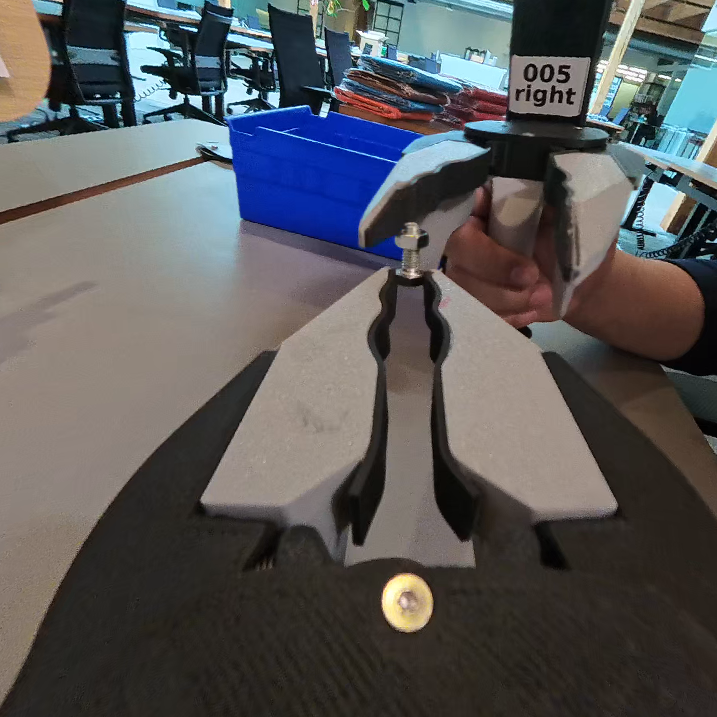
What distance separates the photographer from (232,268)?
378 millimetres

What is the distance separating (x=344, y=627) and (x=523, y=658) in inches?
0.78

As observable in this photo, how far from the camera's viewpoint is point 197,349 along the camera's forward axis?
288 mm

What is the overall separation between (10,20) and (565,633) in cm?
37.7

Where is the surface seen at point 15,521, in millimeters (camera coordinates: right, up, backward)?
(-133, -61, -195)

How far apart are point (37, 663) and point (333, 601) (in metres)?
0.03

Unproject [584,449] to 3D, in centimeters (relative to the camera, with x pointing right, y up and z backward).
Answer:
(4.0, -1.5, -7.1)

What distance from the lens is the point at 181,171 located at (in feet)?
1.83

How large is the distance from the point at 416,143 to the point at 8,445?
9.20 inches

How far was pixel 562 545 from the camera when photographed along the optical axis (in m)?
0.06

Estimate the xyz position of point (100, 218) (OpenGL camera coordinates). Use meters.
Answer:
(-0.239, 0.139, -0.417)

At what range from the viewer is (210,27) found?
10.172 ft

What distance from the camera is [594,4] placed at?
15.8 centimetres

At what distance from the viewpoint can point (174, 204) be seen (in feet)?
1.54

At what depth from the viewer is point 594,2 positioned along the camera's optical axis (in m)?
0.16

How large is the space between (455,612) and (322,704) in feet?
0.05

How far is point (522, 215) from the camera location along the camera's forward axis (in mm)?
209
